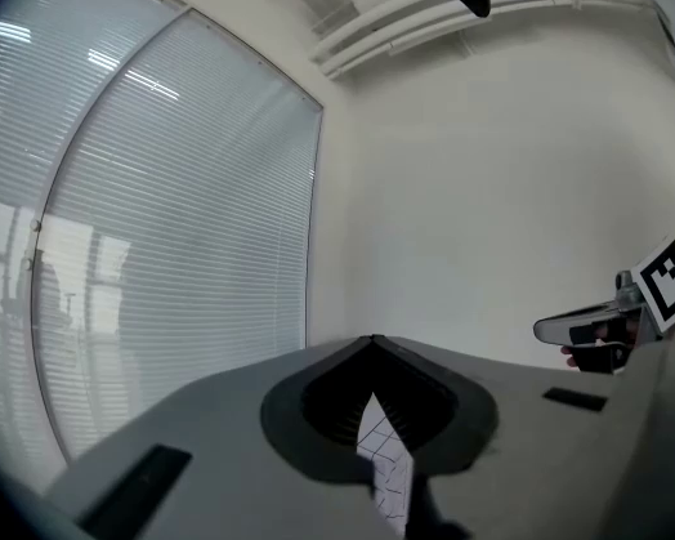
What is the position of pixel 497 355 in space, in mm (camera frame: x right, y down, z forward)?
(653, 384, 631)

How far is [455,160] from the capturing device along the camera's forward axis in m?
0.785

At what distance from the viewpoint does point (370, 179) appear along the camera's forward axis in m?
1.136

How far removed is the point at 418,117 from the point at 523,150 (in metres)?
0.671

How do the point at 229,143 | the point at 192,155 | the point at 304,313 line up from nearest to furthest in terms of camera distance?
the point at 192,155
the point at 229,143
the point at 304,313

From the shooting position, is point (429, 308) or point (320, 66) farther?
point (320, 66)

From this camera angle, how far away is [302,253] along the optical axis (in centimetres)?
100.1

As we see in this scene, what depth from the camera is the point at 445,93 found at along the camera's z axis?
81.0 cm

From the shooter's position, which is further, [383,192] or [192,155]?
[383,192]

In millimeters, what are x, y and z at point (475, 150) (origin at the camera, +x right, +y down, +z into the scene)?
(693, -601, 716)

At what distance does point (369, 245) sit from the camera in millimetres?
1105

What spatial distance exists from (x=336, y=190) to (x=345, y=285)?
60.7 cm

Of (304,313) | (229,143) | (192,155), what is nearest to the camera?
(192,155)

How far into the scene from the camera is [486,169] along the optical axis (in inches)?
27.03

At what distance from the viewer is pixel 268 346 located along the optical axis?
0.847m

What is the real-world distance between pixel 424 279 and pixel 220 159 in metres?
1.052

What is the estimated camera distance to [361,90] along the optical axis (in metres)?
1.284

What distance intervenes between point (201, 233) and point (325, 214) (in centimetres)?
65.1

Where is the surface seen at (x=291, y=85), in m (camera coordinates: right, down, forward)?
(-0.328, -1.120, 0.893)

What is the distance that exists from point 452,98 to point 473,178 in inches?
24.12

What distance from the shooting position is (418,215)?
3.000 feet

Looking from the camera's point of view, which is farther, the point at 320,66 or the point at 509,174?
the point at 320,66

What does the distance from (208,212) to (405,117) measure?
4.115 ft
